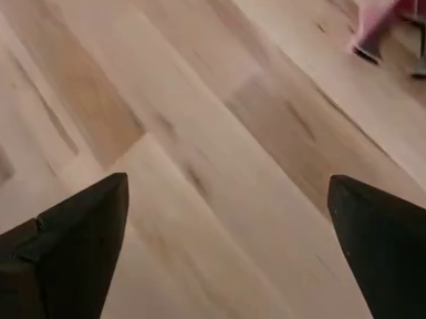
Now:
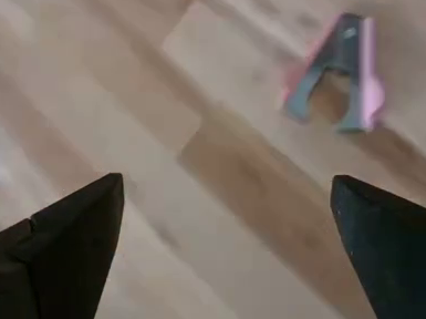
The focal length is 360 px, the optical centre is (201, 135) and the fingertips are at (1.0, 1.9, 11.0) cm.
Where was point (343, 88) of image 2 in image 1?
[417, 37]
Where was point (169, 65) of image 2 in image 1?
[231, 10]
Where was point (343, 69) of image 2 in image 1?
[418, 22]
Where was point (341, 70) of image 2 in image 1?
[416, 22]
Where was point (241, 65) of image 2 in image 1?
[307, 15]
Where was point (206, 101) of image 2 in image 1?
[264, 45]
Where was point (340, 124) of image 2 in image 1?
[412, 69]
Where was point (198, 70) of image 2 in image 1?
[261, 16]
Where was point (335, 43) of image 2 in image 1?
out of view
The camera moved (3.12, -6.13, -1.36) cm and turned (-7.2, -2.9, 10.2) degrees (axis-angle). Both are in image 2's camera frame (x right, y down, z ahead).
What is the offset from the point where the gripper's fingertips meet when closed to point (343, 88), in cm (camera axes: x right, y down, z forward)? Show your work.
Same point in image 1: (417, 37)
Lens distortion: small
Corrected for the turn = (417, 37) rotated by (7.2, 2.9, -10.2) degrees = (428, -60)
Shift in y = -60 - 88 = -148 px
Pixels from centre = -60 - 135 = -195 px
Depth = (focal length * move down - pixels from centre * move ahead) / shift = (360 * (-6.13) - (-195) * (-1.36)) / (-148) = (-2206.8 - 265.2) / (-148) = -2472 / (-148) = 16.7 cm
Right of the camera = (x - centre x) * depth / focal length = (343 - 201) * 16.7 / 360 = 6.6 cm
Down from the camera = (y - centre y) * depth / focal length = (88 - 135) * 16.7 / 360 = -2.2 cm
From the fingertips = (right, down, depth) - fingertips = (6.6, -2.2, 16.7) - (1.0, 1.9, 11.0) = (5.6, -4.1, 5.7) cm
Is that point where the fingertips would close? no
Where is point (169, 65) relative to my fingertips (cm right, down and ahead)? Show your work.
Same point in image 1: (231, 10)
Lens distortion: small
Corrected for the turn = (231, 10) rotated by (7.2, 2.9, -10.2) degrees = (223, -49)
Shift in y = -49 - 65 = -114 px
Pixels from centre = -49 - 135 = -184 px
Depth = (focal length * move down - pixels from centre * move ahead) / shift = (360 * (-6.13) - (-184) * (-1.36)) / (-114) = (-2206.8 - 250.24) / (-114) = -2457.04 / (-114) = 21.6 cm
Right of the camera = (x - centre x) * depth / focal length = (169 - 201) * 21.6 / 360 = -1.9 cm
Down from the camera = (y - centre y) * depth / focal length = (65 - 135) * 21.6 / 360 = -4.2 cm
From the fingertips = (right, down, depth) - fingertips = (-1.9, -4.2, 21.6) - (1.0, 1.9, 11.0) = (-2.9, -6.1, 10.6) cm
Is that point where the fingertips would close? no
